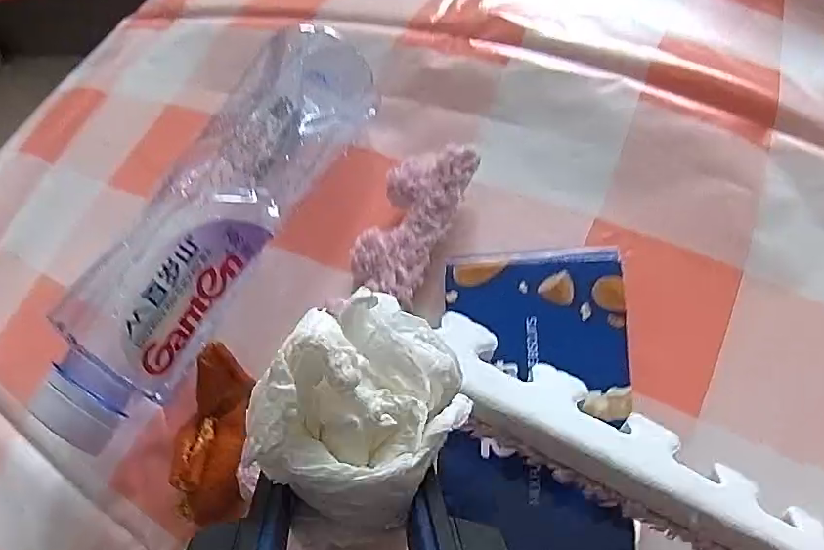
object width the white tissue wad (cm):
3
